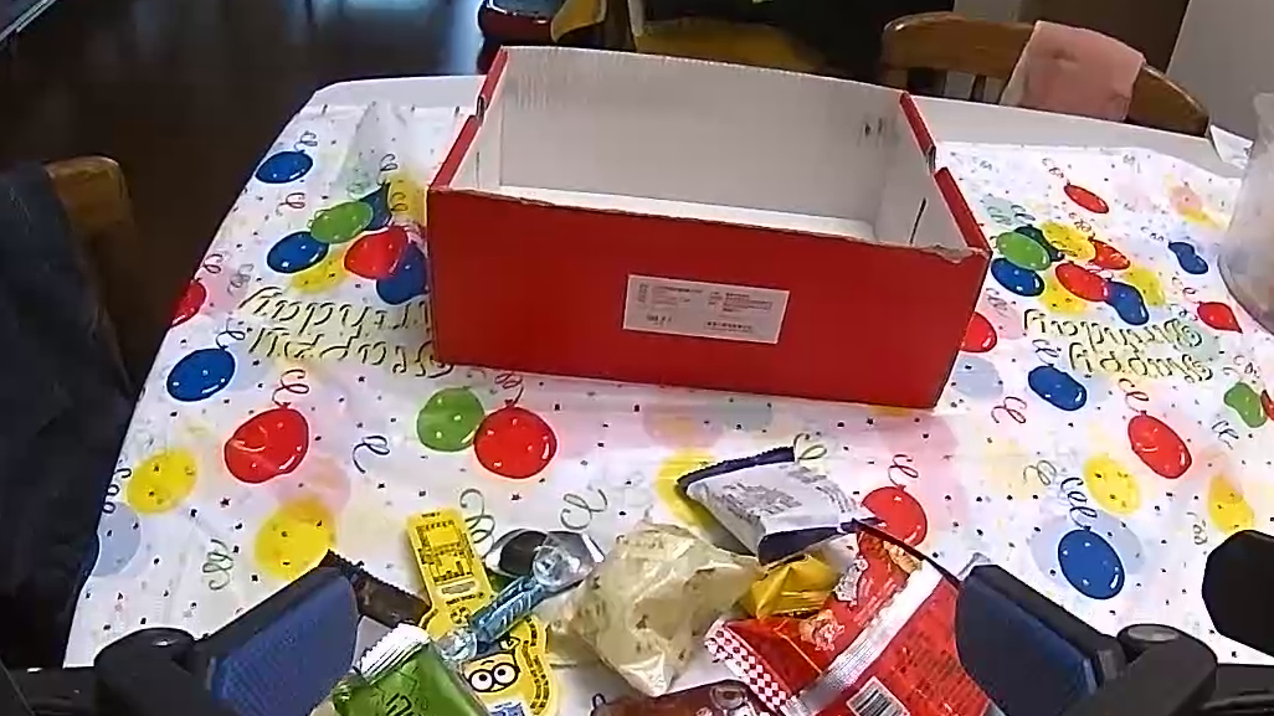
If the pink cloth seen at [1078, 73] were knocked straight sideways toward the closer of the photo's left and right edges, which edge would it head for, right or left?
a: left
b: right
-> b
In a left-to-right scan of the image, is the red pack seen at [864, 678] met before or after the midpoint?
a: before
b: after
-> b
